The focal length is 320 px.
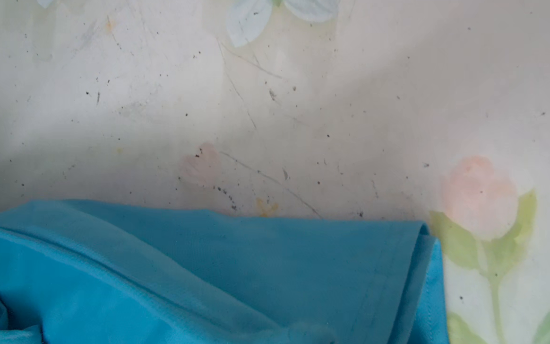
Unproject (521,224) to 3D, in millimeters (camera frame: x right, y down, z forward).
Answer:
(141, 28, 163)

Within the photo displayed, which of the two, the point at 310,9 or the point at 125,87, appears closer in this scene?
the point at 310,9

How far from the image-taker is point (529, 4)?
16.1 cm

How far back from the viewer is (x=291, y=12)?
0.23 meters

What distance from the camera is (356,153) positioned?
206mm

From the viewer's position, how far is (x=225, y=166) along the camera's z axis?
25.2cm

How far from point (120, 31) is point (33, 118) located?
0.13 metres

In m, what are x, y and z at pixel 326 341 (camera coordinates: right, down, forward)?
(0.015, 0.046, 0.089)

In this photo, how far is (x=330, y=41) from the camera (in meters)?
0.21

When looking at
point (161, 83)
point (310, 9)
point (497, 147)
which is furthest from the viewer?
point (161, 83)

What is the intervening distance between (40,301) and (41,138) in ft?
0.49

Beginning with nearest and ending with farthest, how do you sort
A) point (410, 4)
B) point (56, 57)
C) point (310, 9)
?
point (410, 4) → point (310, 9) → point (56, 57)

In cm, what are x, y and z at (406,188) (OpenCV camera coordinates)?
(8.4, 1.0, 19.2)

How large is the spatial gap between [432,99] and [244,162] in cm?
13.8

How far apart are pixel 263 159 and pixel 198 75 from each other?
0.08m

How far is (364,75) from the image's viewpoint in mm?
203

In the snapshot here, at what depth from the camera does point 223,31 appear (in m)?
0.25

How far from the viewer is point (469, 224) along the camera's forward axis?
175 millimetres

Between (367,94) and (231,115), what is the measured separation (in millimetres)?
104

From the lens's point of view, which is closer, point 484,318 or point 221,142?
point 484,318

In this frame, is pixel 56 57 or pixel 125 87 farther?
pixel 56 57

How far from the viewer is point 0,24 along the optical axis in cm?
37.2

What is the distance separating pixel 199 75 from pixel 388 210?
0.17 m
